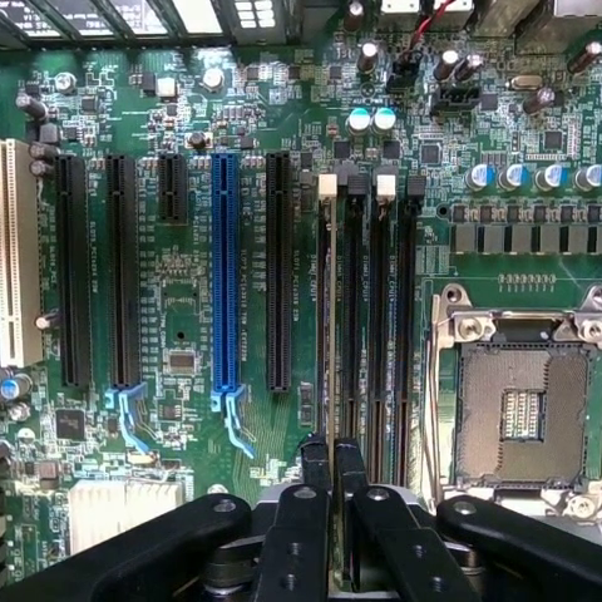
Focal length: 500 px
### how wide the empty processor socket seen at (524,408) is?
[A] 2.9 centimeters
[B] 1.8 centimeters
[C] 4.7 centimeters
[C] 4.7 centimeters

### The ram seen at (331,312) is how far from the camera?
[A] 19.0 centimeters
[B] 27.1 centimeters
[A] 19.0 centimeters

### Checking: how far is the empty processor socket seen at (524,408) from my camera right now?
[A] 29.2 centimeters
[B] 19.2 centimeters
[B] 19.2 centimeters

